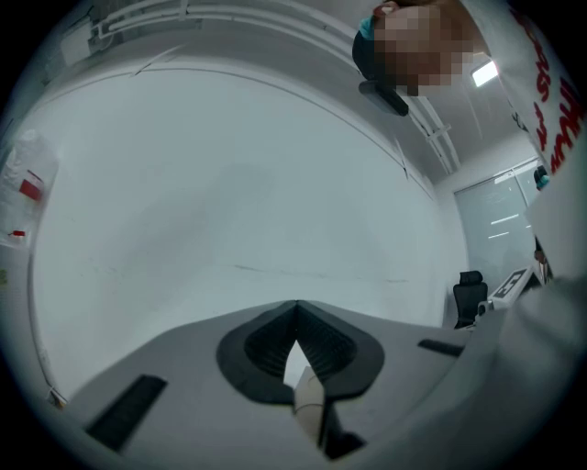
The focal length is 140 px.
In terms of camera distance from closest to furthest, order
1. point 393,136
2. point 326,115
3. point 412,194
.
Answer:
point 326,115 → point 412,194 → point 393,136

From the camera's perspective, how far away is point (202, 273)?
309mm

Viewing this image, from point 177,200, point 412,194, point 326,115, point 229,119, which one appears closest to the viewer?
point 177,200

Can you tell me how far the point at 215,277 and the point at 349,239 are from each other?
47.9 centimetres

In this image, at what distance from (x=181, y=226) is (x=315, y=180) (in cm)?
46.9

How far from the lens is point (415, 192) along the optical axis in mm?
975

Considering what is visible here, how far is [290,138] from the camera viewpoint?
50.7cm

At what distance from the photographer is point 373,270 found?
555 mm

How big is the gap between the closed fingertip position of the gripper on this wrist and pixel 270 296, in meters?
0.295

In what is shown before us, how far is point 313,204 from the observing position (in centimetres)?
48.5

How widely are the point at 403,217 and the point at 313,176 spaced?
69.7cm

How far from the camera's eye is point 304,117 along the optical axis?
1.892 feet

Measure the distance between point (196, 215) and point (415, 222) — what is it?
50.54 inches

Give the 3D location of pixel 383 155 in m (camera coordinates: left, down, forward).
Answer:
(-0.666, -0.579, 0.839)

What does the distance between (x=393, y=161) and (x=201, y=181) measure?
4.246 ft

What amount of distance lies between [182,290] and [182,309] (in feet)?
0.166

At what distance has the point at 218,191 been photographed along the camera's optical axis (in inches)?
14.27

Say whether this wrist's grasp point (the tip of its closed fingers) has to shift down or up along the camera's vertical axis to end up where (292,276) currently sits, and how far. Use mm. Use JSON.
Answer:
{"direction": "down", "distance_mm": 76}

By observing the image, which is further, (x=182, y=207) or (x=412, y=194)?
(x=412, y=194)

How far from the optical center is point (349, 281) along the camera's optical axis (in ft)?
1.604

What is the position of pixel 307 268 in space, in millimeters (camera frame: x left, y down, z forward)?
(-44, 110, 430)

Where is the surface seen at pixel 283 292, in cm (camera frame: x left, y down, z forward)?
(2.9, 17.1, 38.5)

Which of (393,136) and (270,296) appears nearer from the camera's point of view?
(270,296)

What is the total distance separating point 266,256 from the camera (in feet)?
1.265

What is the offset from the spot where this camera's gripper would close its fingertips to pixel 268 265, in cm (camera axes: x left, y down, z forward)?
(8.0, 3.7, 27.3)

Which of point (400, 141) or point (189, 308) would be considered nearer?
point (189, 308)

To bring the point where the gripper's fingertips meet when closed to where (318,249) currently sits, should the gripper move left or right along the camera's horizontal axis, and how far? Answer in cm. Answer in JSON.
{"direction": "right", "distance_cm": 7.6}
